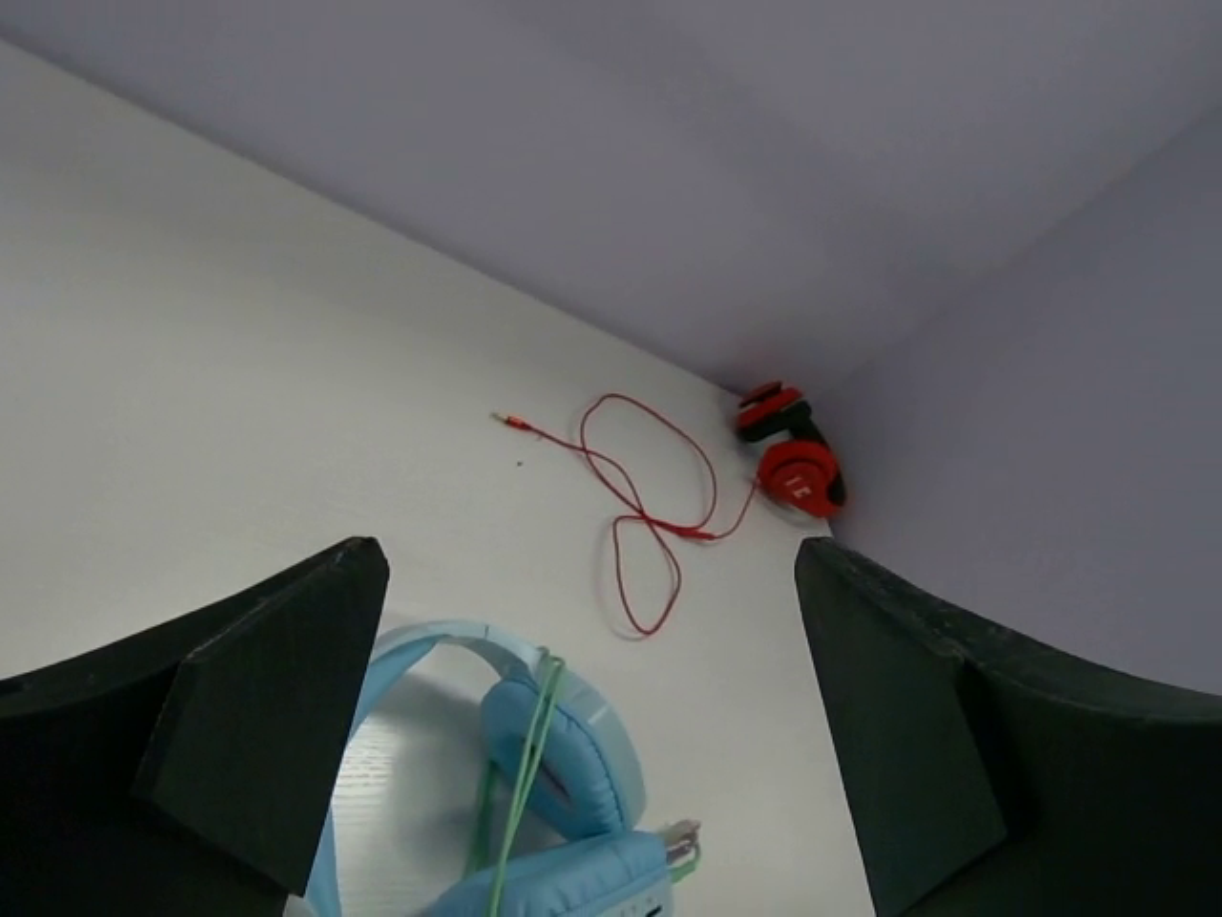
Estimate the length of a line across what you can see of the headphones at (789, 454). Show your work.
Actual size ≈ 16.8 cm
Edges: (756, 388), (820, 517)
Apparent size = √((820 − 756)² + (517 − 388)²) = 144 px
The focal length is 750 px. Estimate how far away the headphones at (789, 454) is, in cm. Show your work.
Distance from the camera = focal length × actual size / apparent size = 750 × 16.8 / 144 = 87.5 cm
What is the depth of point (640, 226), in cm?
73.2
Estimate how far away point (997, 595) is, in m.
0.780
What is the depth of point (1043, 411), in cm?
79.0
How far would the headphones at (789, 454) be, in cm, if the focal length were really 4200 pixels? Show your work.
Distance from the camera = focal length × actual size / apparent size = 4200 × 16.8 / 144 = 490.0 cm
